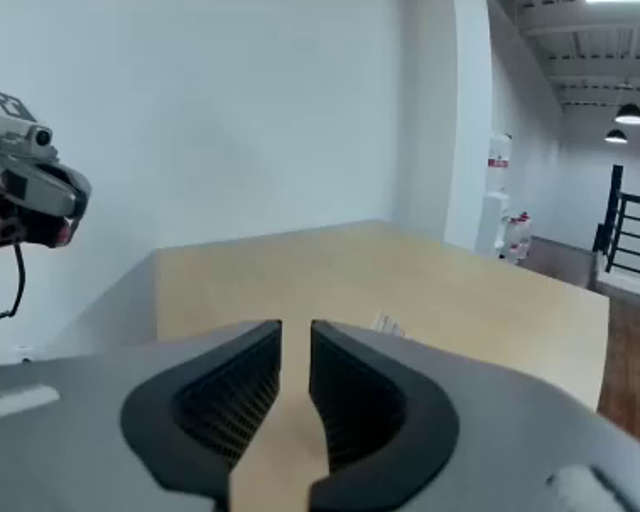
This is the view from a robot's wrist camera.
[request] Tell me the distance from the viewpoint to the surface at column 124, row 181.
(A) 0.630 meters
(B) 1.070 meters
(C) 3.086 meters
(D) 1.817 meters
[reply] A
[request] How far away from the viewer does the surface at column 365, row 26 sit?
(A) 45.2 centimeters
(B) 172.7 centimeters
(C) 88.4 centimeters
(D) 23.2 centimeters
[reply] C
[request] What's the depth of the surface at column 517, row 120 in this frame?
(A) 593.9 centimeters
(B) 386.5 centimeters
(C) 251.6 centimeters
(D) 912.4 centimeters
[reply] C
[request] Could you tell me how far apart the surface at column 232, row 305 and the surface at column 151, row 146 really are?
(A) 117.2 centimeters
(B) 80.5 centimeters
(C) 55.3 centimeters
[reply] C
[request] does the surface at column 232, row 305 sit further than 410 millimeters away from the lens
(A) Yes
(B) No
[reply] A
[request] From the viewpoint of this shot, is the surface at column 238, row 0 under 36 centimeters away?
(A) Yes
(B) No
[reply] B
